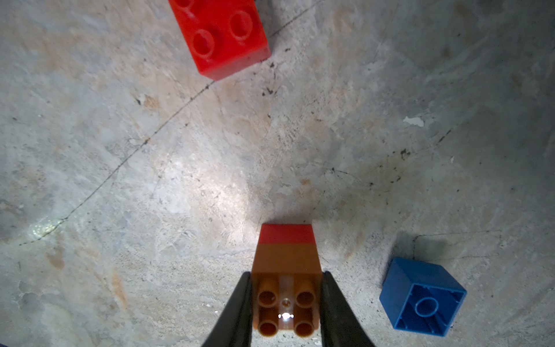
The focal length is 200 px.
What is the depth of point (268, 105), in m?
0.095
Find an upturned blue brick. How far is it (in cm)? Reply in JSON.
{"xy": [423, 297], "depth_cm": 10.5}
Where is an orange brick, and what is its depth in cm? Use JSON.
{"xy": [286, 261], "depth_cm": 8.9}
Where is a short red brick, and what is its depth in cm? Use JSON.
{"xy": [285, 233], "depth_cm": 10.7}
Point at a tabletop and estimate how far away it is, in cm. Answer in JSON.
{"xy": [150, 180], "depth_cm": 10.5}
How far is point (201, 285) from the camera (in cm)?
12.5
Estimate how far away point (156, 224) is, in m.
0.112
